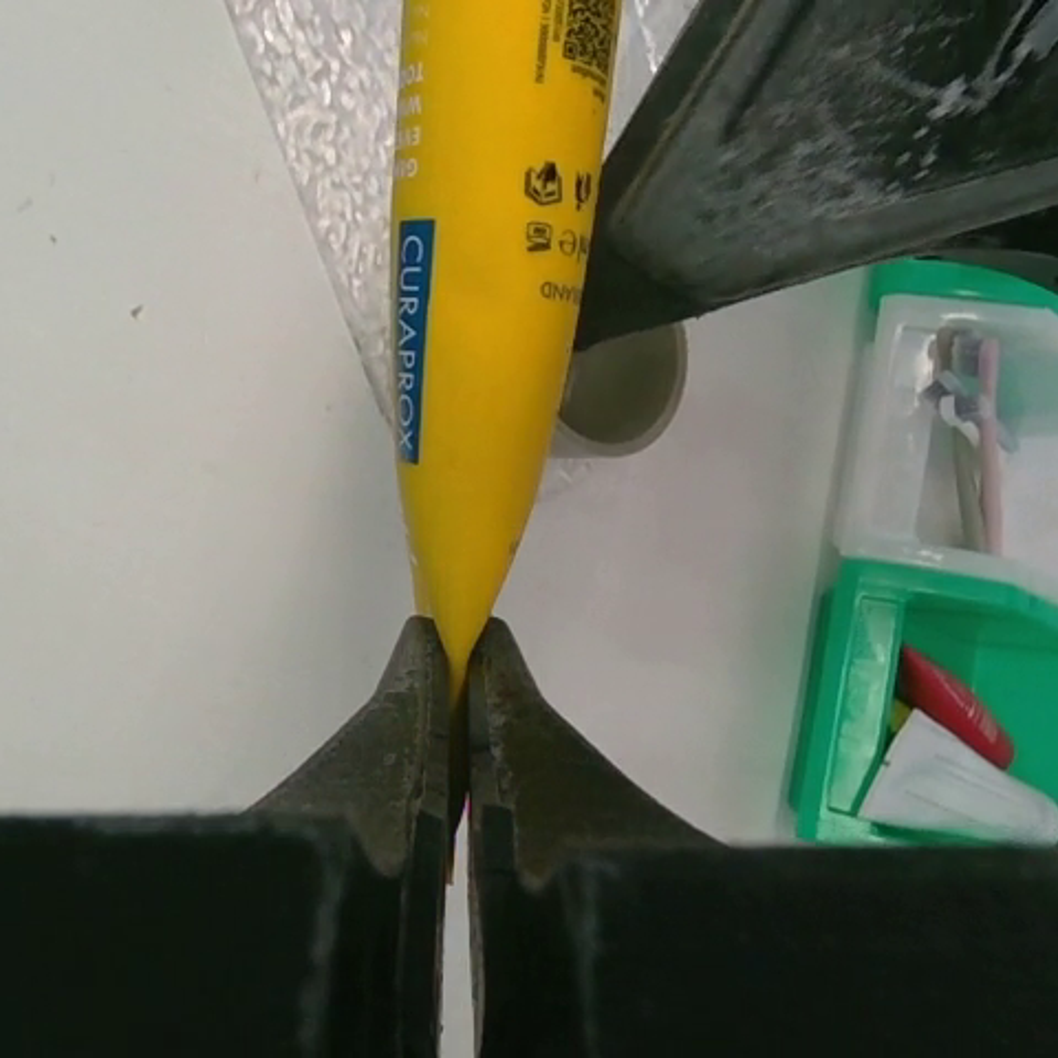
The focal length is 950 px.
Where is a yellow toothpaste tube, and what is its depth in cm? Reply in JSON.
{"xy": [505, 76], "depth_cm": 11.2}
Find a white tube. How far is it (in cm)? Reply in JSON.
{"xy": [940, 792], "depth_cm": 38.1}
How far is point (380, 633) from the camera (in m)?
0.299
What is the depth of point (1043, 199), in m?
0.086
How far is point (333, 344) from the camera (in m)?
0.290
